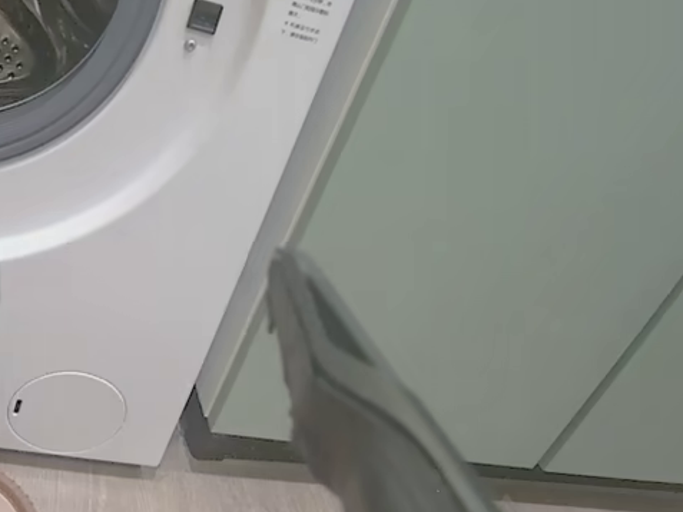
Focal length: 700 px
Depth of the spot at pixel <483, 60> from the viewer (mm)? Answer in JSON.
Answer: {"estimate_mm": 573}
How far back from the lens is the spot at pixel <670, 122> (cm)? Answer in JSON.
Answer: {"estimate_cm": 67.5}
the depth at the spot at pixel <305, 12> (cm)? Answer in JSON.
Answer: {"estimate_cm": 49.5}
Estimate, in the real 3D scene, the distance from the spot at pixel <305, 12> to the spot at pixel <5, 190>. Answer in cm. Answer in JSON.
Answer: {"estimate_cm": 27.0}
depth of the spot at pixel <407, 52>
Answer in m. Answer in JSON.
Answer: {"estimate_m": 0.546}
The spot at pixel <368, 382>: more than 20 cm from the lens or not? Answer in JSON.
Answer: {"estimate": false}
